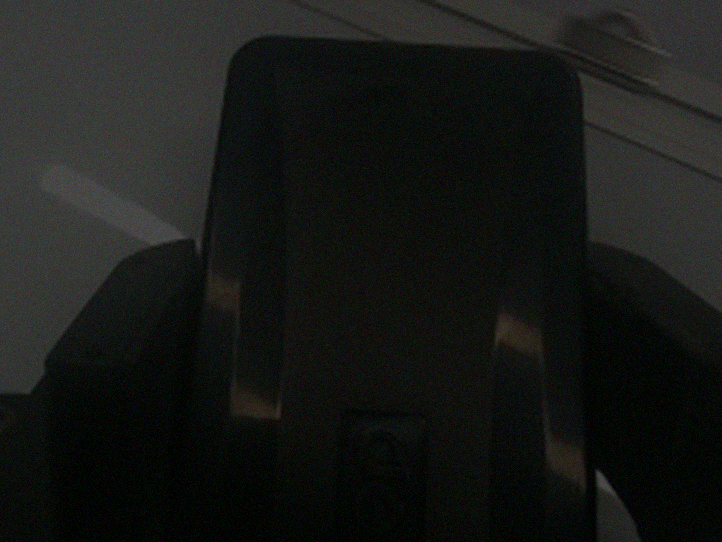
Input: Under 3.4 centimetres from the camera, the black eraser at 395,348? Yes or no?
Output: no
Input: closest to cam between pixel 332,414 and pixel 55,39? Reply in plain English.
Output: Looking at pixel 332,414 and pixel 55,39, what sits nearer the lens is pixel 332,414.
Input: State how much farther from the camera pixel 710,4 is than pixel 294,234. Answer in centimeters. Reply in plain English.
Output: The depth gap between pixel 294,234 and the farther pixel 710,4 is 6.1 centimetres.
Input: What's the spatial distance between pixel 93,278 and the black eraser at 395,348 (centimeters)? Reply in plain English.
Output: The black eraser at 395,348 lies at a distance from pixel 93,278 of about 6.6 centimetres.
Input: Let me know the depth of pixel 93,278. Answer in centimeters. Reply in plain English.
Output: The depth of pixel 93,278 is 11.9 centimetres.
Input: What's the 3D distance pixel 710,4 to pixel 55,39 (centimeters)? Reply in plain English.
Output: Pixel 710,4 and pixel 55,39 are 13.3 centimetres apart.
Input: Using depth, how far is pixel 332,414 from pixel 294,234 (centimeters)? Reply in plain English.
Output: Measured in 3D, the distance from pixel 332,414 to pixel 294,234 is 2.3 centimetres.
